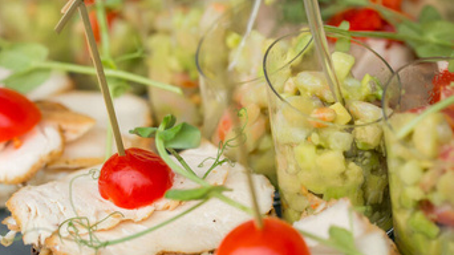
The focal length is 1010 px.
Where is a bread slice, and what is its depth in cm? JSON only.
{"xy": [116, 223], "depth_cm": 29.7}
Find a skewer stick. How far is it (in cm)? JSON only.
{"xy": [243, 154], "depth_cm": 24.8}
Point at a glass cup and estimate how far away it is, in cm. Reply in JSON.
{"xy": [327, 126], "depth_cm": 27.6}
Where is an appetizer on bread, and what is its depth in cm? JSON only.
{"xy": [1, 164], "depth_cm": 34.6}
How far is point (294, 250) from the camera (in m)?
0.25
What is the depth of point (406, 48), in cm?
34.1
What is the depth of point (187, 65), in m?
0.36
